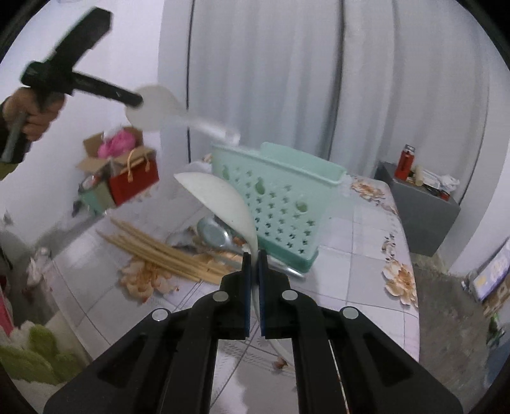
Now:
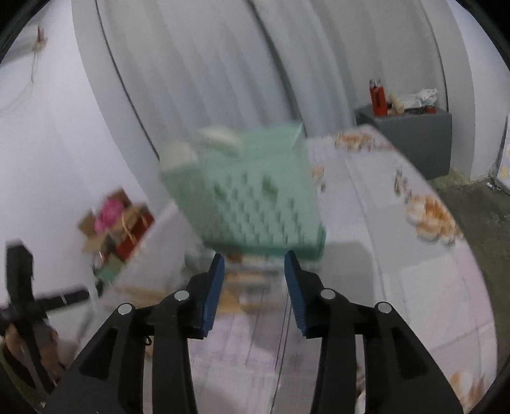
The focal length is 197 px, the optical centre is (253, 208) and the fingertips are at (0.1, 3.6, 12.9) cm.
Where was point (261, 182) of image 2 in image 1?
[296, 198]
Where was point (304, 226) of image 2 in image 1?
[308, 244]
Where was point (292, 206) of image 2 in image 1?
[309, 225]
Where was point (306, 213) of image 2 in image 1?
[316, 235]
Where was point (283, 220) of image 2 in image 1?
[296, 232]
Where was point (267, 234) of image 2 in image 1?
[276, 237]
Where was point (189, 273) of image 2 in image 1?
[196, 238]
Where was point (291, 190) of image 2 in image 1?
[316, 214]
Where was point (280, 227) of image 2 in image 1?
[290, 236]
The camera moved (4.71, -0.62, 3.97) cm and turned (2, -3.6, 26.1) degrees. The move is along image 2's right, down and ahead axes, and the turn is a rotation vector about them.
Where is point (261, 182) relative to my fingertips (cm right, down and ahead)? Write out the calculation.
Match in image 1: (296, 198)
Lens distortion: small
Without the rotation = (296, 198) rotated by (-2, 3.6, -26.1) degrees = (301, 184)
Shift in x = 301 - 261 = 40 px
Pixels from centre = 301 - 253 = 48 px
Depth = (focal length × move right - pixels from centre × move ahead) / shift = (197 × 4.71 - 48 × 3.97) / 40 = (927.87 - 190.56) / 40 = 737.31 / 40 = 18.4 cm
Right of the camera = (x - centre x) × depth / focal length = (261 - 253) × 18.4 / 197 = 0.7 cm
Down from the camera = (y - centre y) × depth / focal length = (182 - 208) × 18.4 / 197 = -2.4 cm
From the fingertips = (right, down, depth) - fingertips = (0.7, -2.4, 18.4) - (0.1, 3.6, 12.9) = (0.6, -6.0, 5.5) cm
Between the fingers? no
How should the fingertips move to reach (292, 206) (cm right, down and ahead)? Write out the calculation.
Match in image 1: (309, 225)
Lens distortion: too large to triangulate
Depth ≈ 18.1 cm
Right of the camera = (x - centre x) × depth / focal length = (292 - 253) × 18.1 / 197 = 3.6 cm
Down from the camera = (y - centre y) × depth / focal length = (206 - 208) × 18.1 / 197 = -0.2 cm
From the fingertips = (right, down, depth) - fingertips = (3.6, -0.2, 18.1) - (0.1, 3.6, 12.9) = (3.5, -3.8, 5.2) cm
Between the fingers? no
